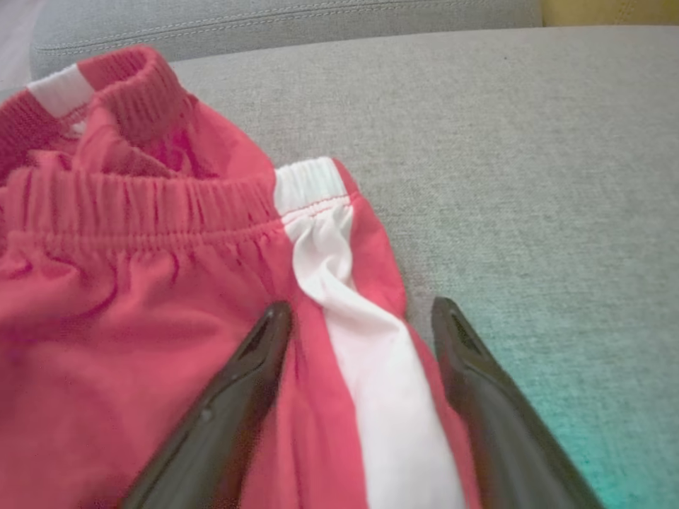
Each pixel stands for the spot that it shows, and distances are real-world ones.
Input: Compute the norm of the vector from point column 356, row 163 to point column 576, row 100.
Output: Going straight from point column 356, row 163 to point column 576, row 100 covers 11.3 centimetres.
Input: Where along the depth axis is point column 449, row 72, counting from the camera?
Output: Relative to the camera, point column 449, row 72 sits at a depth of 18.7 centimetres.
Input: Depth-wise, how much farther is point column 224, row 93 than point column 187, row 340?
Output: Subtracting the depth of point column 187, row 340 from that of point column 224, row 93 gives 8.3 centimetres.
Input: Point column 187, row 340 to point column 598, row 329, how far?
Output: The straight-line distance between point column 187, row 340 and point column 598, row 329 is 12.7 centimetres.
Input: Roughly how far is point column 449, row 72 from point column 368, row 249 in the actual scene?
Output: From point column 449, row 72 to point column 368, row 249 it is 12.3 centimetres.
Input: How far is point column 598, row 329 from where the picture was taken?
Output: The depth of point column 598, row 329 is 10.1 centimetres.
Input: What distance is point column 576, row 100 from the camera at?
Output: From the lens, point column 576, row 100 is about 16.6 centimetres away.
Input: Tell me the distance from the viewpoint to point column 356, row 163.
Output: From the look of it, point column 356, row 163 is 14.9 centimetres from the camera.
